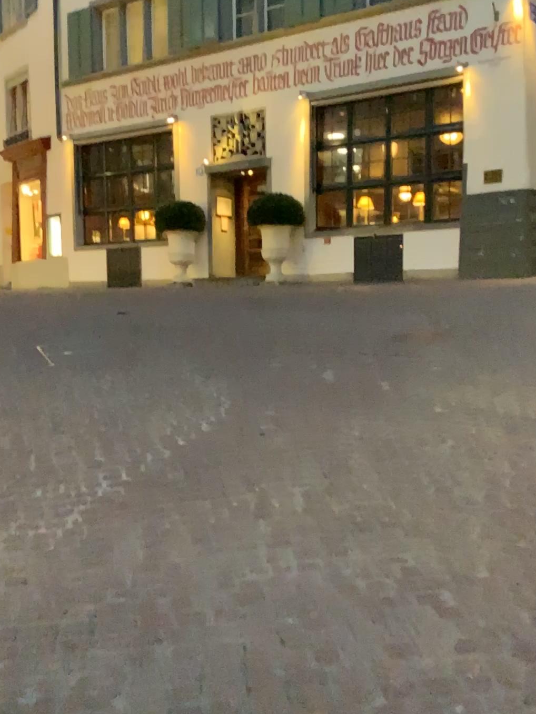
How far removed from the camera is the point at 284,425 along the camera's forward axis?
4.85m

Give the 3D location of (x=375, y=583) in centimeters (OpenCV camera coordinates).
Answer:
(37, 78, 284)

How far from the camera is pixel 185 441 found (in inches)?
181

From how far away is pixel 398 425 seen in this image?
4.74 m

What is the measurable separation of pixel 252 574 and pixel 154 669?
65 centimetres

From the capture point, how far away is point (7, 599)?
2836 millimetres

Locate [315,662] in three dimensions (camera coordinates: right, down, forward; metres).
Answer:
(0.14, 0.87, 2.37)

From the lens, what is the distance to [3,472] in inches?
163

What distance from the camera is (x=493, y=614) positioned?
259 cm

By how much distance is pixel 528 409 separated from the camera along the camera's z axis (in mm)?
4870

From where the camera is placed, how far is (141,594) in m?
2.83

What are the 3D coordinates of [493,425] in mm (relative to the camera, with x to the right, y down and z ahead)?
(1264, 385, 4632)

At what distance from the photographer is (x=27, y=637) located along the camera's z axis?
8.41 feet
